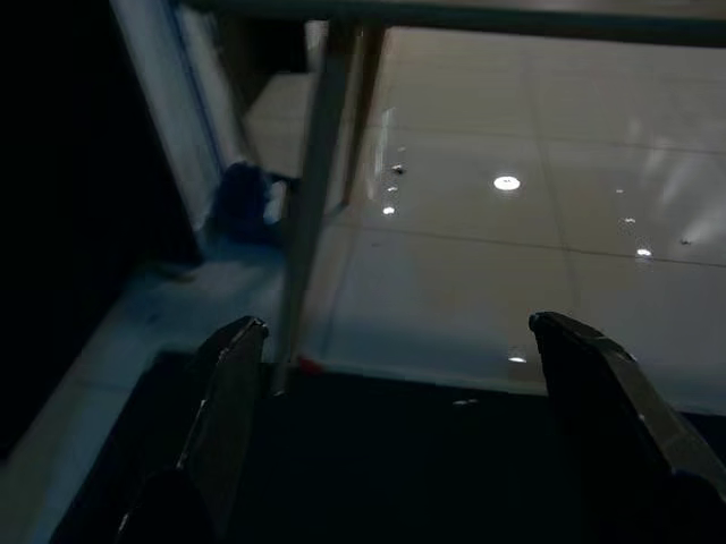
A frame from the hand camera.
Checking: how far is point 431,383 from my camera right now?
roughly 955 mm
Estimate the camera's range to point 626,389.
roughly 76 mm
What's nearer the camera in this picture, point 214,408 or point 163,28?
point 214,408
